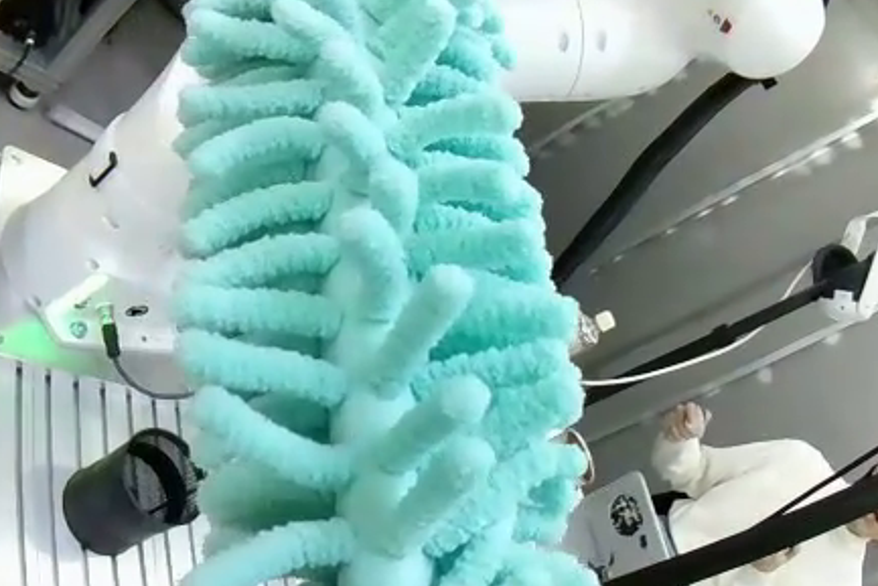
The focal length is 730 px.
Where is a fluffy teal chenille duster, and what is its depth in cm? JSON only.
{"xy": [378, 327], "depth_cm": 10.2}
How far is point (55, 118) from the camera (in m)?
1.872
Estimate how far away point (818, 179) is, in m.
2.230
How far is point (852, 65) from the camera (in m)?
2.112
